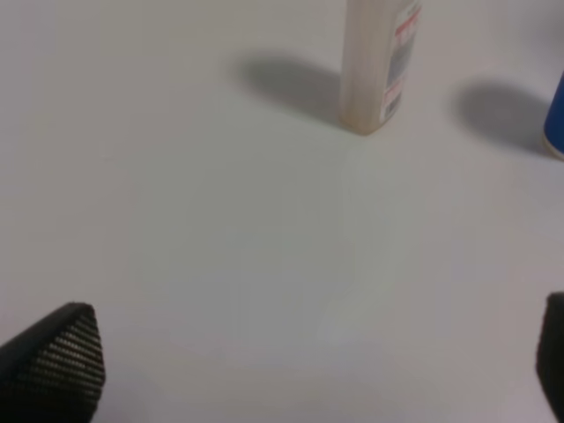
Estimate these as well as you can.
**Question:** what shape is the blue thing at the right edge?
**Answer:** it looks rounded, like part of a cylinder.

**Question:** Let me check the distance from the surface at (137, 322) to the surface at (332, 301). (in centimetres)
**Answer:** My estimate is 12.4cm.

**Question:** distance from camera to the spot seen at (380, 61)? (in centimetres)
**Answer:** Close to 39.1cm.

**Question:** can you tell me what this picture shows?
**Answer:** a mostly bare, pale surface with a whitish labelled container near the top, part of a blue object at the right edge, and dark gripper fingers in the lower corners.

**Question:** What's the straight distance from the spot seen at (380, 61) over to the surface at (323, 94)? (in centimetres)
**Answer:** Around 9.8cm, point to point.

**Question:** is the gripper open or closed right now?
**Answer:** the gripper is open, with its two fingers far apart.

